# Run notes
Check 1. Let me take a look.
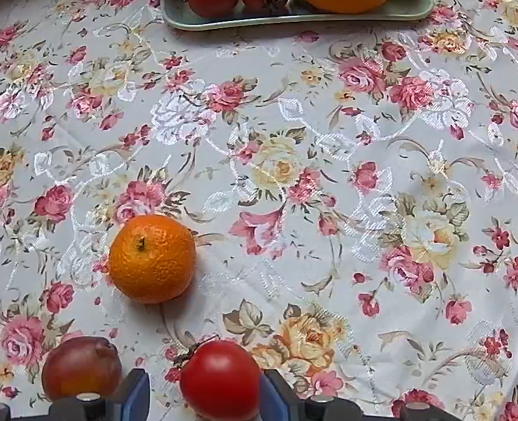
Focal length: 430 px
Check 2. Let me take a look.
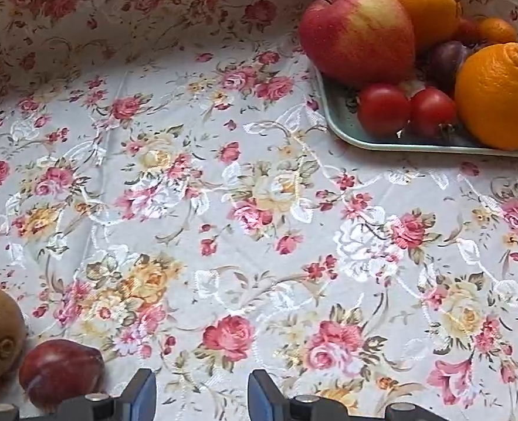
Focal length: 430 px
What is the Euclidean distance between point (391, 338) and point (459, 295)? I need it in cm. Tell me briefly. roughly 4.6 centimeters
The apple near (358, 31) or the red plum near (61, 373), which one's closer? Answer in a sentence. The red plum is closest.
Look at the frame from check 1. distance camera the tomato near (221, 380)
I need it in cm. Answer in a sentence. I'd say 15.8 centimeters.
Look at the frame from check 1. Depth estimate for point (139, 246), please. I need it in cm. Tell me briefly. 17.8 centimeters.
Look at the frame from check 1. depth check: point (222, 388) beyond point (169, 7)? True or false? false
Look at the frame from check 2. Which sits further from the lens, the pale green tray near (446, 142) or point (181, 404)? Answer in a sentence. It would be the pale green tray near (446, 142).
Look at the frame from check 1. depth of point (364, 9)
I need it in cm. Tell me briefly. Somewhere near 24.6 centimeters.
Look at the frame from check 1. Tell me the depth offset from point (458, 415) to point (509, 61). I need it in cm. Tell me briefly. by 7.5 centimeters
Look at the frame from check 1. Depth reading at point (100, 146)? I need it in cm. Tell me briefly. 23.4 centimeters, roughly.
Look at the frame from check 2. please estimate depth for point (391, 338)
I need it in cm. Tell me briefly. Somewhere near 20.0 centimeters.
